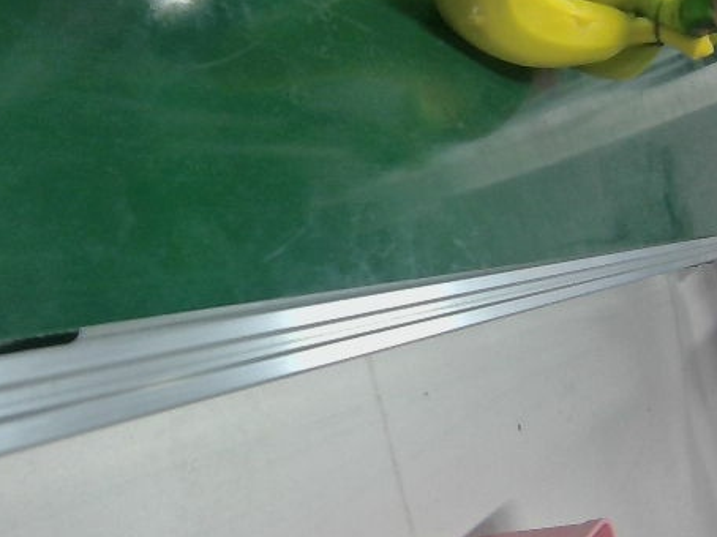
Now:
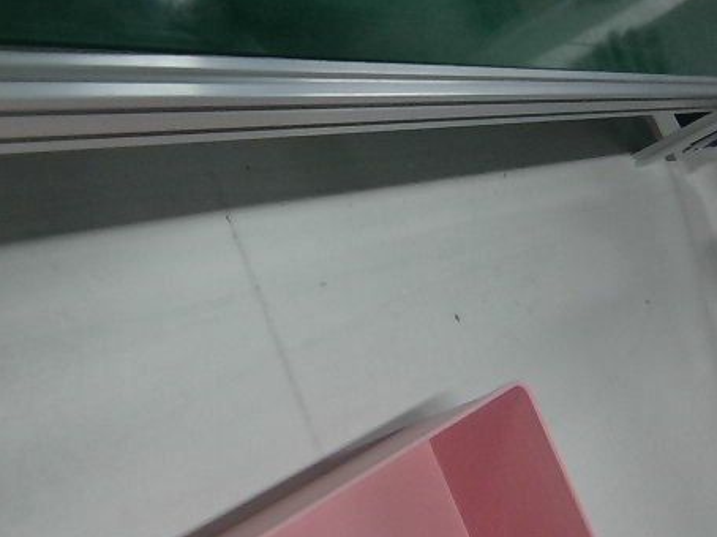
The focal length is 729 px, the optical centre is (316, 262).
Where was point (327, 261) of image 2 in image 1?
[430, 370]
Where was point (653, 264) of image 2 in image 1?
[653, 372]
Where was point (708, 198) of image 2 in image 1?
[692, 306]
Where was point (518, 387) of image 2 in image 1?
[606, 526]
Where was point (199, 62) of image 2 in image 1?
[512, 281]
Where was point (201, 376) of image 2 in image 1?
[337, 489]
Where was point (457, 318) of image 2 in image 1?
[519, 427]
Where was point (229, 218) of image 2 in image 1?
hidden
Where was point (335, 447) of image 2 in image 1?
out of view
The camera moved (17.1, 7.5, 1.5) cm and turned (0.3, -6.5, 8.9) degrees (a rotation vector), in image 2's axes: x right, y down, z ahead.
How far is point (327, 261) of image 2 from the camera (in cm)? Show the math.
Match in image 1: (430, 370)
Lens distortion: small
Corrected for the turn = (430, 370) rotated by (-0.3, 6.5, -8.9) degrees = (533, 351)
Shift in x = 533 − 327 = 206 px
Pixels from centre = 533 − 316 = 217 px
Depth = (focal length × move right − pixels from centre × move ahead) / shift = (729 × 17.1 − 217 × 1.5) / 206 = (12465.9 − 325.5) / 206 = 12140.4 / 206 = 58.9 cm
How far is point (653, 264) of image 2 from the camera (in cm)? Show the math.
Match in image 1: (653, 372)
Lens distortion: small
Corrected for the turn = (653, 372) rotated by (-0.3, 6.5, -8.9) degrees = (774, 319)
Shift in x = 774 − 653 = 121 px
Pixels from centre = 774 − 316 = 458 px
Depth = (focal length × move right − pixels from centre × move ahead) / shift = (729 × 17.1 − 458 × 1.5) / 121 = (12465.9 − 687) / 121 = 11778.9 / 121 = 97.3 cm
